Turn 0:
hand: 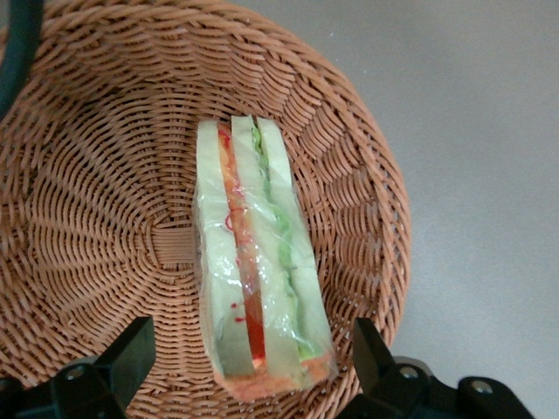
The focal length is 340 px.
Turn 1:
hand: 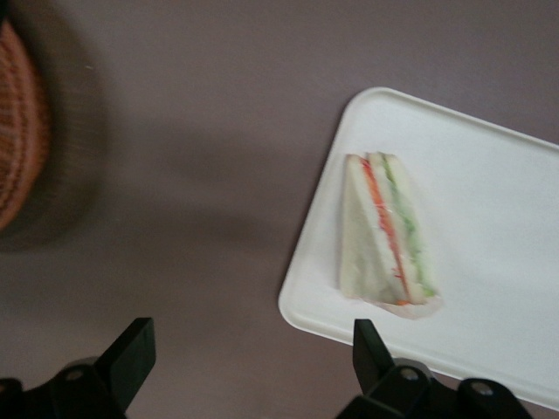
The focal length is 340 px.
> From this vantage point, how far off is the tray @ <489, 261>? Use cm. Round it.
35
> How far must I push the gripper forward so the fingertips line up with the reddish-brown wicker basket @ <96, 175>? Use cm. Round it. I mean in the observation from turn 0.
8
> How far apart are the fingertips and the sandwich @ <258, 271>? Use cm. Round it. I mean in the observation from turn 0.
4
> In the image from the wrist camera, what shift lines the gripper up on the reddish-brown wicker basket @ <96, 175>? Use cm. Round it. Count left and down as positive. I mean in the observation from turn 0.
(11, -7)
